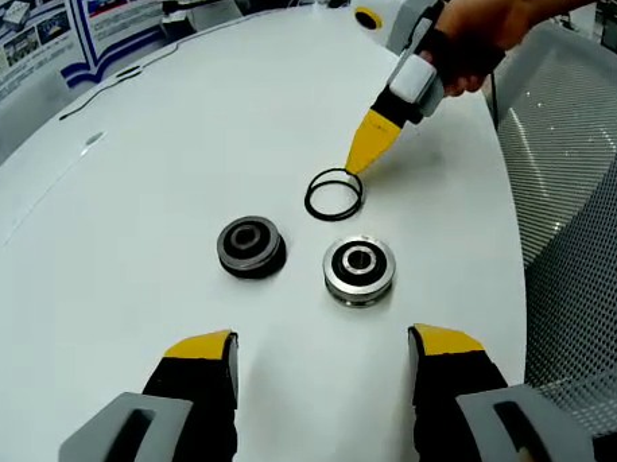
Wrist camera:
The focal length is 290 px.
What's the distance to pixel (381,120) from the camera position? Tell me briefly.
I'd estimate 0.184 m.

Depth-wise, pixel (121,326) or pixel (279,65): which comes first? Tell me briefly.
Pixel (121,326) is closer.

Less than 0.09 m between the lens and pixel (507,237)? (yes/no)
no

How much distance separates the camera from pixel (295,202)? Tell me briefly.
It's 0.224 m away.

Say how far pixel (359,434) is from pixel (295,202). Tell me briefly.
Roughly 0.169 m in a straight line.

